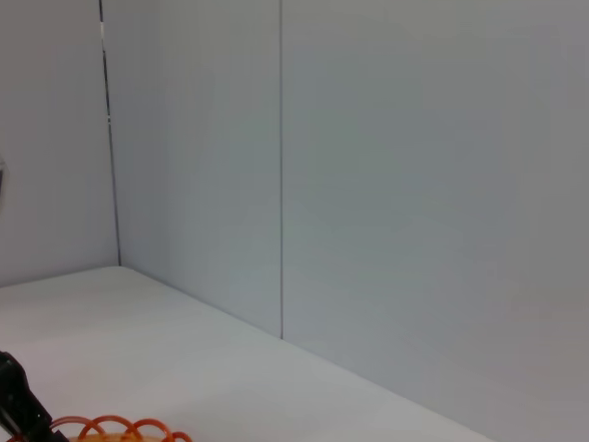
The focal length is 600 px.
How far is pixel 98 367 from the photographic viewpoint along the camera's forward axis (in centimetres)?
59.2

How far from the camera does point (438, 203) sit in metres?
0.47

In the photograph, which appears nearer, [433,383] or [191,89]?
[433,383]

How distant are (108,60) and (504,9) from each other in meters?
0.58

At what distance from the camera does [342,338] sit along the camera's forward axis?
0.58m

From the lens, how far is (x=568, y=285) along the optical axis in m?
0.41

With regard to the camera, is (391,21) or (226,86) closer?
(391,21)

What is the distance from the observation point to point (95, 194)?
0.87 metres

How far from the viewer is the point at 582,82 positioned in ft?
1.24

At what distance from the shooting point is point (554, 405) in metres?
0.43

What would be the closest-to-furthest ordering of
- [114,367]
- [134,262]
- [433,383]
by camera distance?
[433,383] → [114,367] → [134,262]

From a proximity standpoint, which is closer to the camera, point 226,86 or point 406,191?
point 406,191

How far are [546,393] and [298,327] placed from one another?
10.30 inches

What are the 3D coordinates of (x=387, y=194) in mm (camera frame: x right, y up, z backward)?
(78, 22, -506)

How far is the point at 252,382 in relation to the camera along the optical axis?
0.56 m

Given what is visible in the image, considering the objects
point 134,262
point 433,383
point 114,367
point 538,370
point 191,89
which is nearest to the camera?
point 538,370

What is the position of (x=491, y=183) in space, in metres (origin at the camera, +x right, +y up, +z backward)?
(0.141, 0.027, -0.434)

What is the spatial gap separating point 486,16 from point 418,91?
0.07m

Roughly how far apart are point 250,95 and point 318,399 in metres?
0.30

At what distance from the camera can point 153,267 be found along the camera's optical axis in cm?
84.1

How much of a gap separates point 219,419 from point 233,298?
0.722 feet

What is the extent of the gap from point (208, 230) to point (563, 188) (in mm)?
426

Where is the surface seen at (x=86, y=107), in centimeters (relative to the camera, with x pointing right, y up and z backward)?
(-28.4, 15.5, -83.7)
